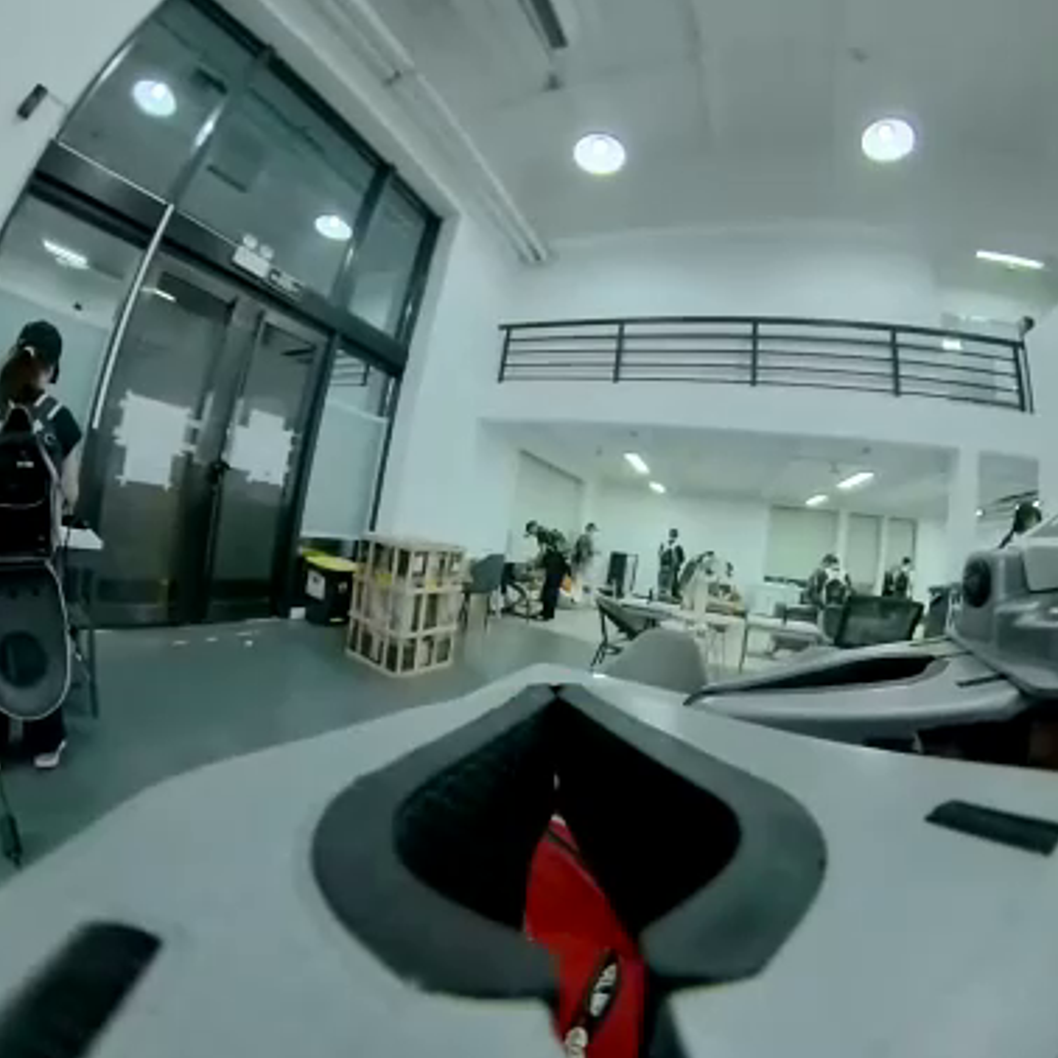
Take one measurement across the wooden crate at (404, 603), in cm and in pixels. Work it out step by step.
Actual size ≈ 74.7 cm
Opposite edges: (353, 600), (462, 614)
Size in pixels = √((462 - 353)² + (614 - 600)²) = 110 px
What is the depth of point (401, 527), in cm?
382.1
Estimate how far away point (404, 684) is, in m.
2.365
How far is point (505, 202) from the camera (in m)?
4.148
